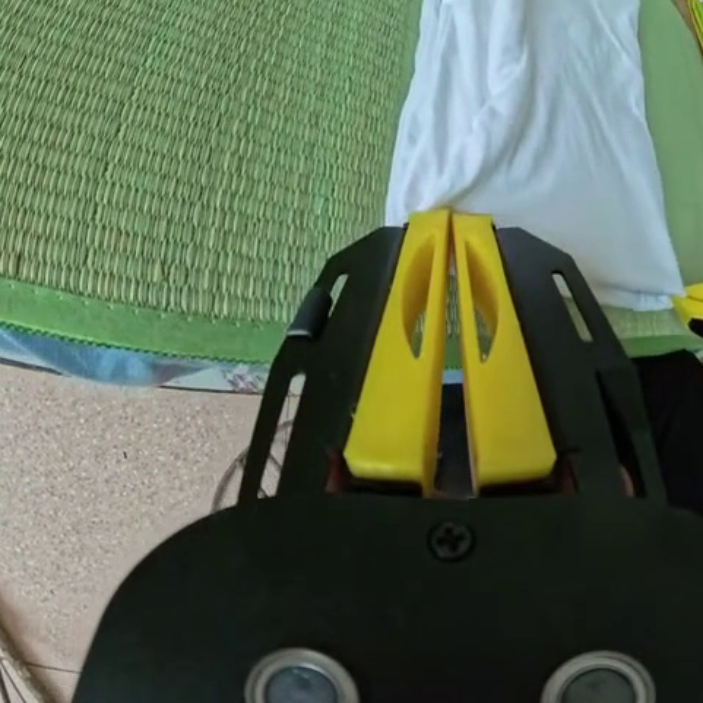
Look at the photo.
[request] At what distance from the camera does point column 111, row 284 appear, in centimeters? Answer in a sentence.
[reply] The z-distance from the camera to point column 111, row 284 is 14.8 cm.
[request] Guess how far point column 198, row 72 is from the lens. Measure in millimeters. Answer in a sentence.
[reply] The distance between the lens and point column 198, row 72 is 150 mm.
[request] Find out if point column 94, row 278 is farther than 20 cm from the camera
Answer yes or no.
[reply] no
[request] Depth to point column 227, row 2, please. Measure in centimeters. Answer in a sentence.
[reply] The distance between the lens and point column 227, row 2 is 14.9 cm.
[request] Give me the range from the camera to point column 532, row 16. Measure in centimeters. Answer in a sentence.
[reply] In camera coordinates, point column 532, row 16 has a depth of 22.3 cm.
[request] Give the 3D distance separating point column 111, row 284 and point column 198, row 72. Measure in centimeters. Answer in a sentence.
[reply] Point column 111, row 284 and point column 198, row 72 are 9.7 cm apart.
